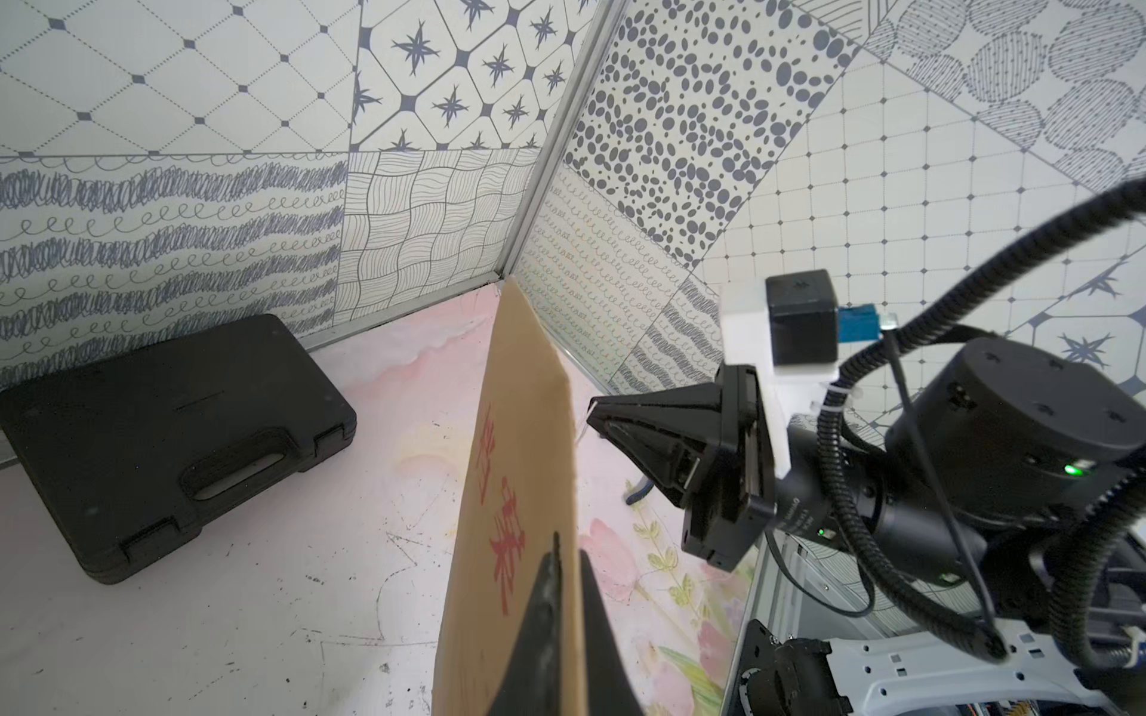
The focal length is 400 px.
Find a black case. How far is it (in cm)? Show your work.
Position in the image: (129, 431)
Edge pixels: (137, 350), (229, 509)
Size in pixels = √((229 − 137)² + (509 − 350)²) = 184 px
Actual size ≈ 18.6 cm
Depth = focal length × actual size ÷ size in pixels = 400 × 18.6 ÷ 184 = 40.4 cm
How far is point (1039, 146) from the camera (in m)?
0.436
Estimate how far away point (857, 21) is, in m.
0.483
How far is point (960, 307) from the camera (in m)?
0.149
